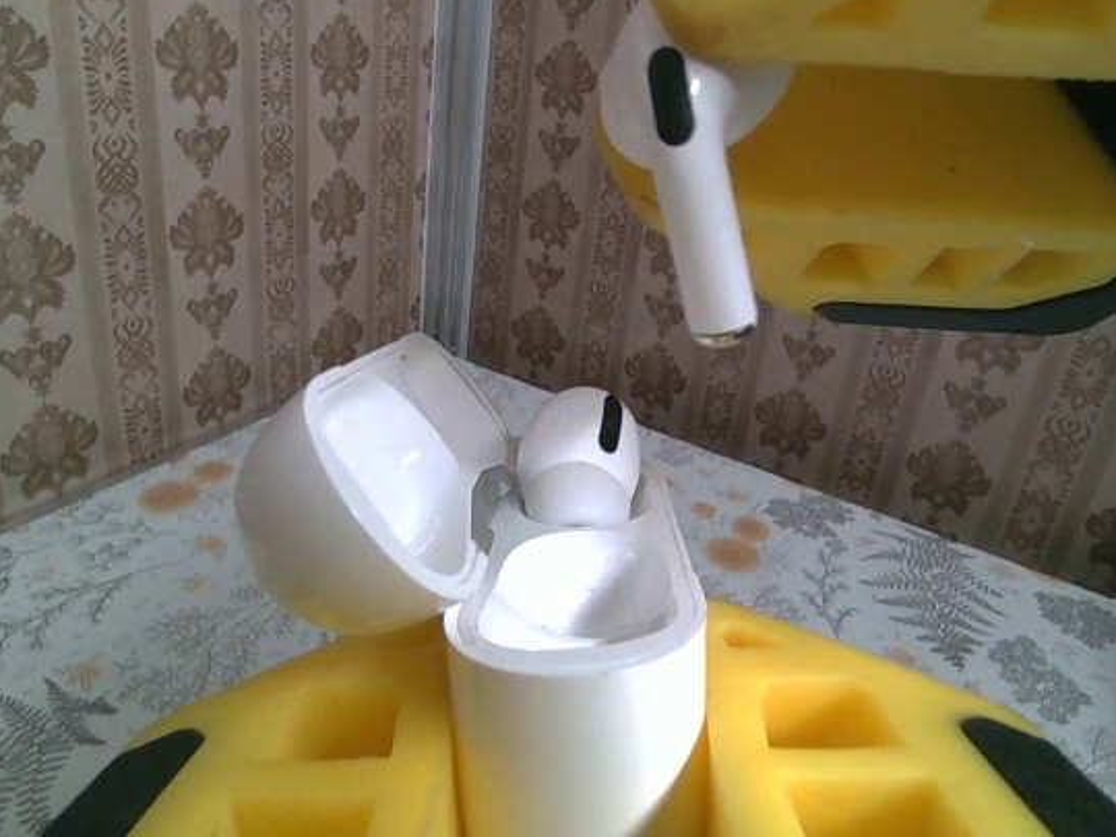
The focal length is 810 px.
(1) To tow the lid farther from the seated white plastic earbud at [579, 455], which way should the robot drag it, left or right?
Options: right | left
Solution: left
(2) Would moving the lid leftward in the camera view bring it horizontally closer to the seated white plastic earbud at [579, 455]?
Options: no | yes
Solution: no
